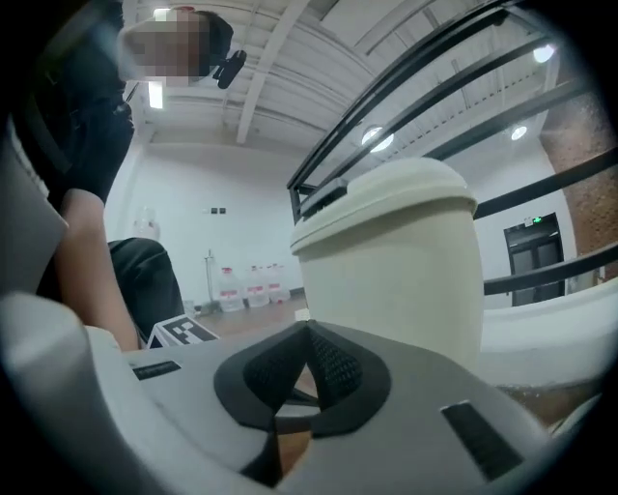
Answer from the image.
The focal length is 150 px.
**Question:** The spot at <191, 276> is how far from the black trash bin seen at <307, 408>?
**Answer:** I'd need a view that shows the black trash bin, and this one doesn't.

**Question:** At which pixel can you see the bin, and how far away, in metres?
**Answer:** <397, 261>, 0.11 meters

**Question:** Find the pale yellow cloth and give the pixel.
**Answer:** The camera can't see the pale yellow cloth from here.

